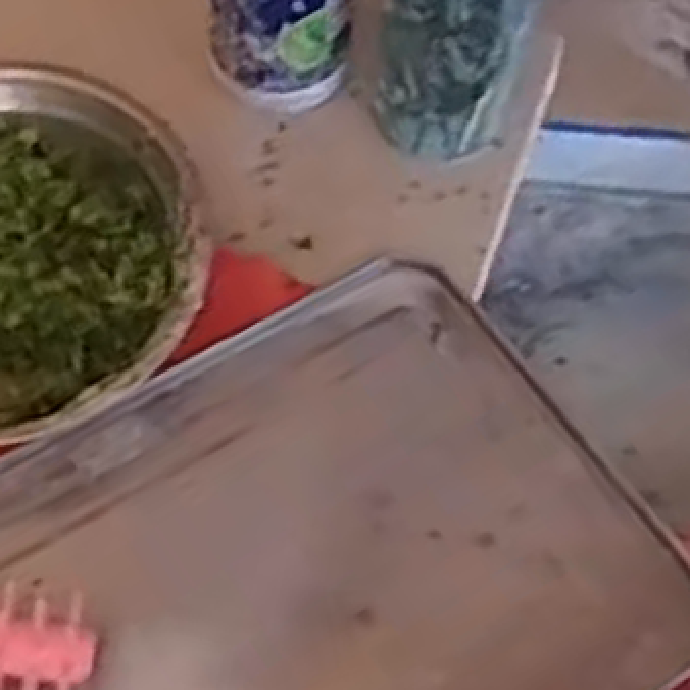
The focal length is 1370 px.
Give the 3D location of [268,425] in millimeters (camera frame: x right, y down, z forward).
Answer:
(-35, 36, 618)

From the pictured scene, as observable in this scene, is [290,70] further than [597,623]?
Yes

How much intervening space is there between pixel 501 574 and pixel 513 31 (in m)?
0.24

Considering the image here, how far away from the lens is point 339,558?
0.59 meters

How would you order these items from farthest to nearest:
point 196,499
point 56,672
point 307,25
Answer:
point 307,25 → point 196,499 → point 56,672

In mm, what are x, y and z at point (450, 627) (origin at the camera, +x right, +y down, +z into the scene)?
(44, 118, 577)

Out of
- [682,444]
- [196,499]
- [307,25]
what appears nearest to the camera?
[196,499]

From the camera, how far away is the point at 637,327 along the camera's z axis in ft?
3.29

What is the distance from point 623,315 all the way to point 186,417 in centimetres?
47.6

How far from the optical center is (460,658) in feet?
1.87

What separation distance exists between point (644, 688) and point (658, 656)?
15mm

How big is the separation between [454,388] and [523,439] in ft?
0.13

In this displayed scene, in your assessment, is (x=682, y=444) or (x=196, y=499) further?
(x=682, y=444)

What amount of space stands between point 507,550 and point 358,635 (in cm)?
7.5

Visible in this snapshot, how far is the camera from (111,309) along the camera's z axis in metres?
0.63

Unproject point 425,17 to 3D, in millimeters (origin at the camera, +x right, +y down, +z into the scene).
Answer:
(35, -145, 622)

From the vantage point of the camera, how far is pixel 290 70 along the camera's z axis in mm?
685

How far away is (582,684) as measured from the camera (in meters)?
0.56

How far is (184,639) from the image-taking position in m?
0.57

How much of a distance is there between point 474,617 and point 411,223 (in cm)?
20.4

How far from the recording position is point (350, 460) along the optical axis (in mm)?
612

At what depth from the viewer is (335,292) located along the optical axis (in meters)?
0.65
